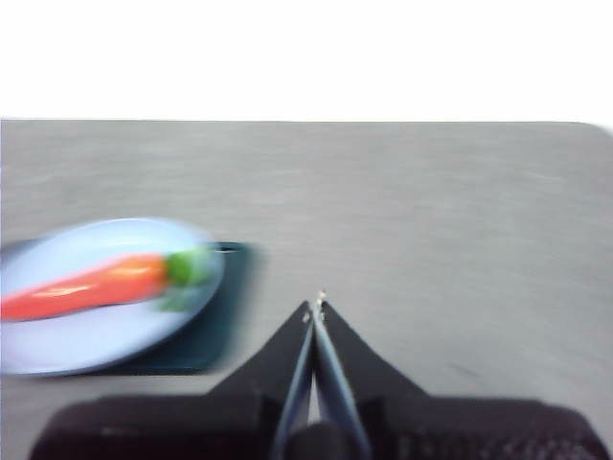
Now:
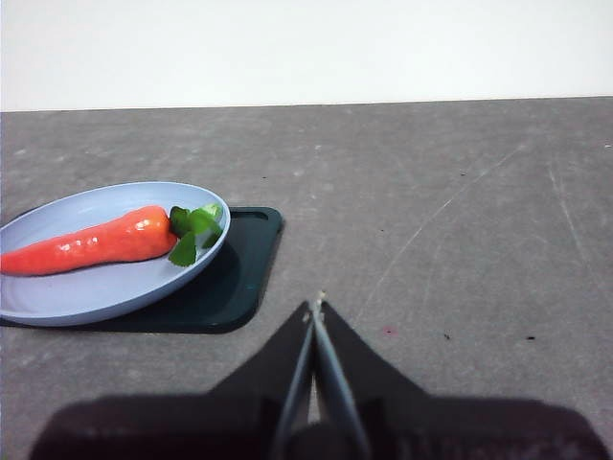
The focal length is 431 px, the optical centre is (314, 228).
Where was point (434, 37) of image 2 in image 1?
[407, 63]
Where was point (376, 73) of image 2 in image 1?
[353, 94]
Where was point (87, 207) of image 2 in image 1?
[79, 244]
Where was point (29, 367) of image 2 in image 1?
[38, 411]
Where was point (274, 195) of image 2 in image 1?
[255, 228]
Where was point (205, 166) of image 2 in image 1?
[188, 191]
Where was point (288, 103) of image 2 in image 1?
[268, 119]
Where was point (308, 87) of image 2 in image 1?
[287, 105]
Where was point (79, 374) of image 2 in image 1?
hidden
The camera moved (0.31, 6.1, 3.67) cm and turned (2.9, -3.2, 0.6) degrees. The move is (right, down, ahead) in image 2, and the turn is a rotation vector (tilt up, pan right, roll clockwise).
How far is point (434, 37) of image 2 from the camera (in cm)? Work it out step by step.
In image 1: (407, 63)
Lens distortion: small
Corrected for the turn = (407, 63) rotated by (-2.9, 3.2, -0.6) degrees = (429, 84)
Parallax in y = 84 - 37 = 47 px
Pixels from centre = 84 - 228 = -144 px
Depth = (focal length · move down - pixels from centre · move ahead) / parallax = (431 · 6.1 - (-144) · 3.67) / 47 = (2629.1 - (-528.48)) / 47 = 3157.58 / 47 = 67.2 cm
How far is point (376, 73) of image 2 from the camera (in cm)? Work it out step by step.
In image 1: (353, 94)
Lens distortion: small
Corrected for the turn = (353, 94) rotated by (-2.9, 3.2, -0.6) degrees = (375, 116)
Parallax in y = 116 - 73 = 43 px
Pixels from centre = 116 - 228 = -112 px
Depth = (focal length · move down - pixels from centre · move ahead) / parallax = (431 · 6.1 - (-112) · 3.67) / 43 = (2629.1 - (-411.04)) / 43 = 3040.14 / 43 = 70.7 cm
